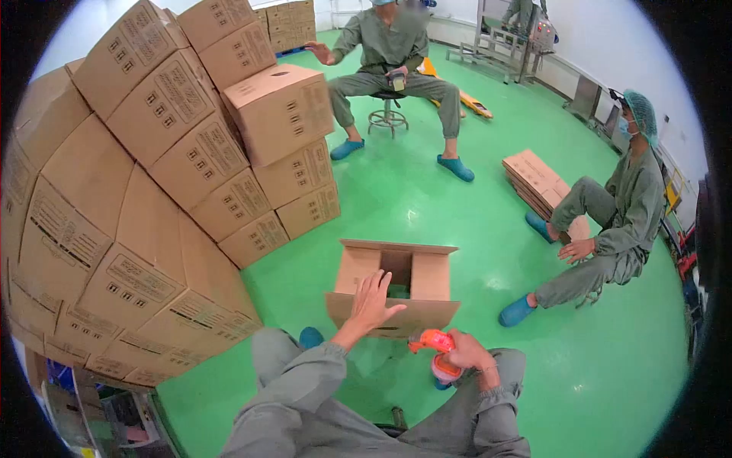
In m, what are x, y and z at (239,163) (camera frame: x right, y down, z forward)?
(-0.424, -0.254, 0.745)

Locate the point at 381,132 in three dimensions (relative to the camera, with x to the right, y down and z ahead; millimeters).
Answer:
(203, -841, 1808)

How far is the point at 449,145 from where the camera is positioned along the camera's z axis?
144.8 cm

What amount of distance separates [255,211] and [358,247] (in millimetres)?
490

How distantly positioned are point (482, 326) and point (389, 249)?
1.988 ft

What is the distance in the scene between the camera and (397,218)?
4.335 feet

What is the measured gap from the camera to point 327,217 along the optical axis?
1250 mm

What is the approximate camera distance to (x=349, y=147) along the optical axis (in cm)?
161.9

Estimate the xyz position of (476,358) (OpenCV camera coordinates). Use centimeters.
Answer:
(24.3, 25.4, 38.2)

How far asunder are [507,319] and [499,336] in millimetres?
89

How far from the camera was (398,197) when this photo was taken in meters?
1.435

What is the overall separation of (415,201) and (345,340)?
1.111 metres

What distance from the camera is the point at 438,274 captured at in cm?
72.1

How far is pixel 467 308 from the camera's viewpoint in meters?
0.966

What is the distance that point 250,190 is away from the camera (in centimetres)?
86.1

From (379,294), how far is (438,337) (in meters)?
0.176

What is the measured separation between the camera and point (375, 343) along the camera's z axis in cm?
88.1

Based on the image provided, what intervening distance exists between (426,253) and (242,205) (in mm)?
741
